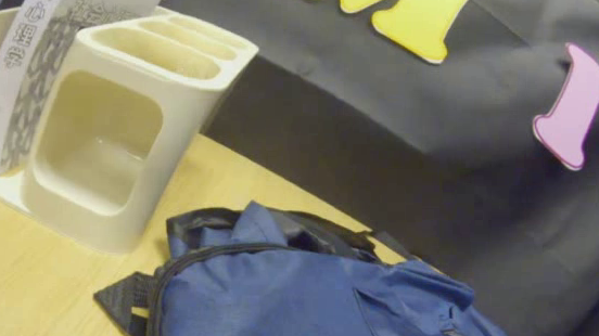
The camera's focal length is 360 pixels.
Question: camera to the point at (529, 333) distance pls
Answer in m. Leave out the unit.
Answer: 0.678

Question: Please determine whether the point at (113, 333) is closer to the camera than the point at (424, 289). (Y/N)
Answer: Y

Question: Tell me how far into the scene the point at (497, 275) sits, measured from the camera. Answer in m. Leave out the unit.
Answer: 0.703

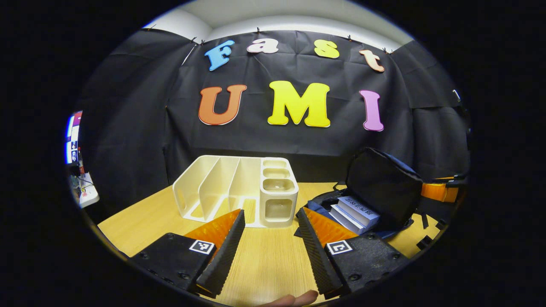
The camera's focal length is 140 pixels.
Question: camera to the point at (376, 106) distance pls
Answer in m. Leave out the unit.
Answer: 0.568

Question: Please determine whether the point at (222, 195) is closer to the camera than the point at (242, 247). (Y/N)
Answer: N

Question: Tell me how far into the scene the point at (325, 120) sits, measured from the camera. Answer in m. Leave out the unit.
Answer: 0.654

